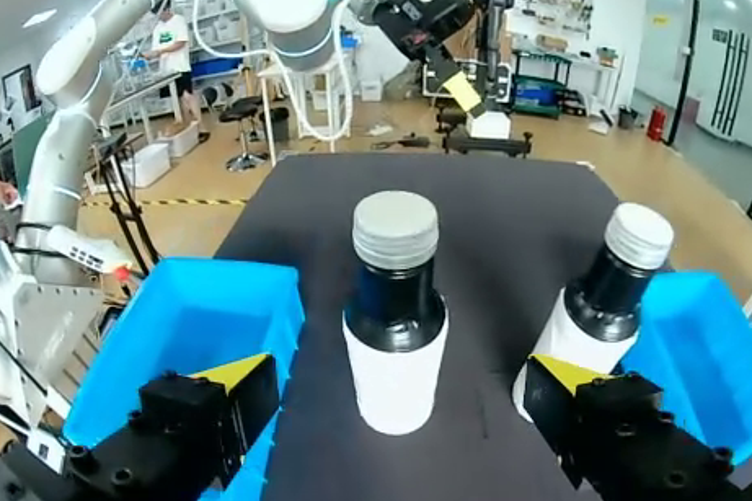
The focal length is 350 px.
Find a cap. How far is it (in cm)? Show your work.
Pixel: (393, 221)
Opposite edges: (353, 230), (437, 230)
Size in the image = 437 − 353 = 84 px
Real size ≈ 3.7 cm
Depth = focal length × real size / size in the image = 350 × 3.7 / 84 = 15.4 cm
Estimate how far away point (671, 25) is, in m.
2.95
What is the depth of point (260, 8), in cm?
36.7
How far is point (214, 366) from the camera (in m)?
0.28
